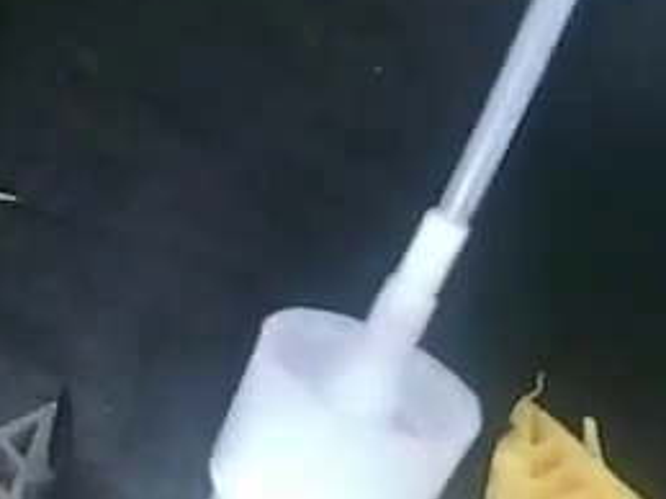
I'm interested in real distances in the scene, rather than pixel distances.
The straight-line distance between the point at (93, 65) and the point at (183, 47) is 10 millimetres.
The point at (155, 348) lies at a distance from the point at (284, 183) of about 25 millimetres.
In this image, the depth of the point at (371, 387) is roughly 115 millimetres.
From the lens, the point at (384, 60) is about 127 millimetres away.
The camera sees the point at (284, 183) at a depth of 131 millimetres.
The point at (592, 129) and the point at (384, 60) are 23 millimetres apart.
